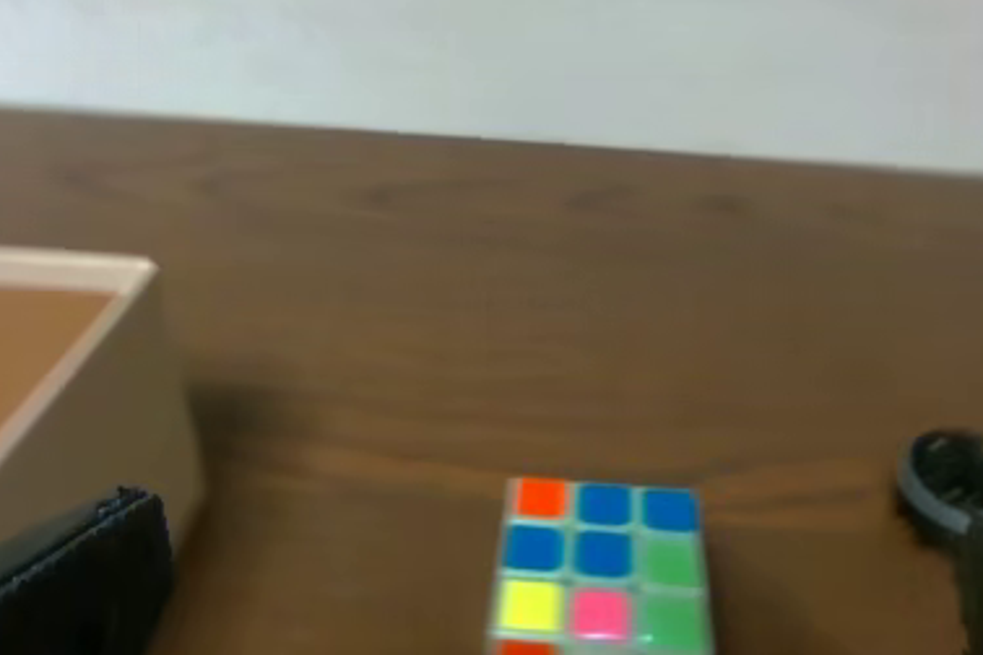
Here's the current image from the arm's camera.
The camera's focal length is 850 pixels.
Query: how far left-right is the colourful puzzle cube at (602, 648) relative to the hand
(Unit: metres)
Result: right by 0.011
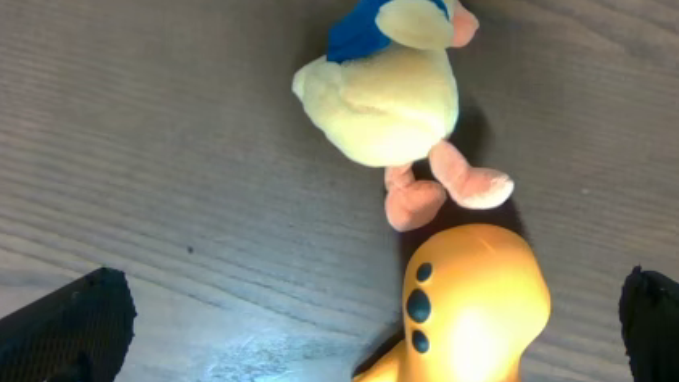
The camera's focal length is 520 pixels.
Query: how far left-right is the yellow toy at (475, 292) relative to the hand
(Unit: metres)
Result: right by 0.044
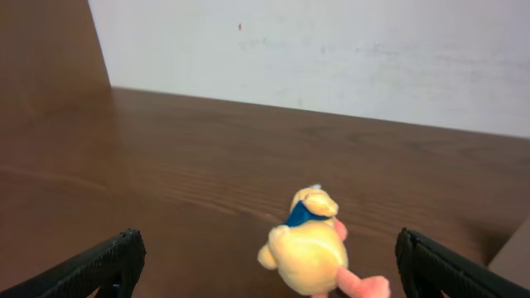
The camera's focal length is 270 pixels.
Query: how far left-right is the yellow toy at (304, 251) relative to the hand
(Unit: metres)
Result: right by 0.032
